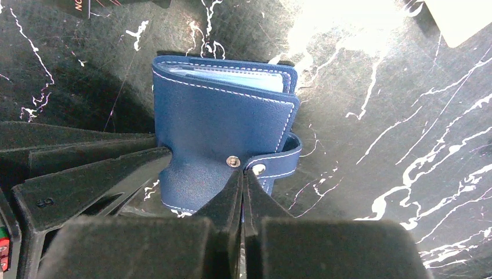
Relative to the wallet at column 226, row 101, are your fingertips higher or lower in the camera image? lower
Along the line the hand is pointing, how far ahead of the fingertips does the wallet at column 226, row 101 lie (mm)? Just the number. 20
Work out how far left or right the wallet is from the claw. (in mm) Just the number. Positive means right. -8
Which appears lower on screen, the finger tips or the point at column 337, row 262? the point at column 337, row 262
